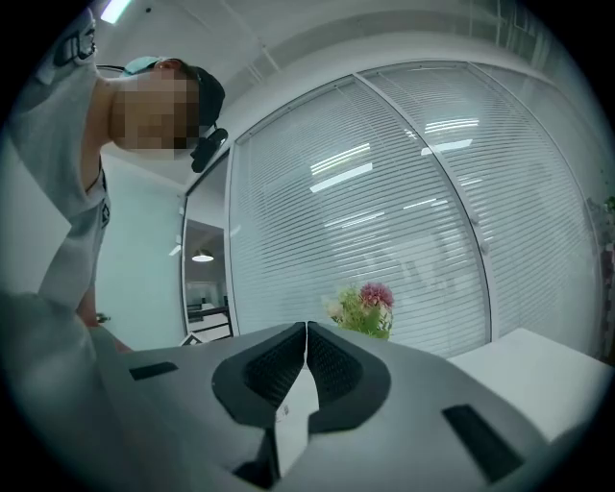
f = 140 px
The camera is separated from the spot at pixel (352,167) by 554 mm.
Between the spot at pixel (252,136) and the spot at pixel (306,203), the one that lies farther from the camera is the spot at pixel (252,136).
The vector from the spot at pixel (255,319) to the spot at pixel (352,167) has a length of 823 mm.
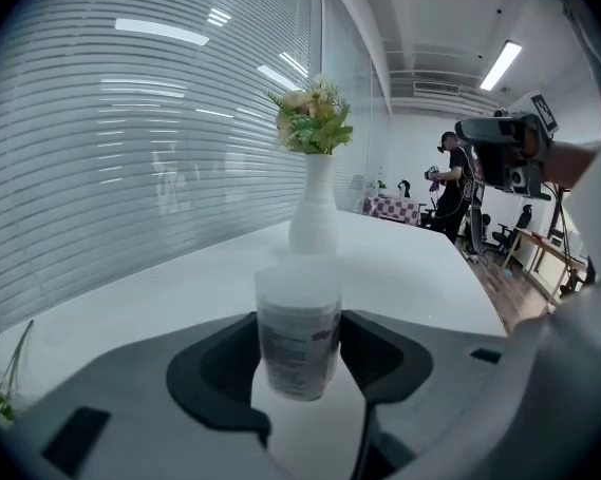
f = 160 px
The camera is separated from the spot at pixel (275,238) by 436 mm.
Between the spot at pixel (324,344) and the spot at pixel (424,205), the one that lies farther from the camera is the spot at pixel (424,205).
The vector from the spot at pixel (240,151) to the spot at pixel (274,312) has a length of 443 mm.
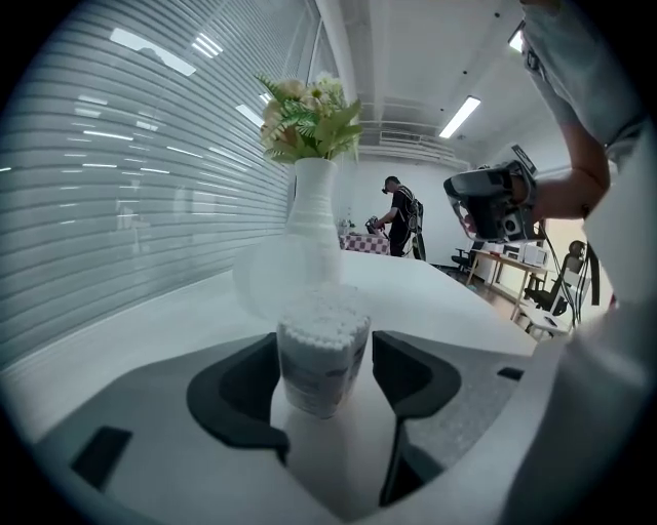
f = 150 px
The camera is separated from the person at (399,214) by 1884 mm.
Between the vase at (313,210) and the container at (323,354), the one that lies farther from the camera is the vase.
The vector from the person at (399,214) to the container at (323,354) has a length of 2164 mm.
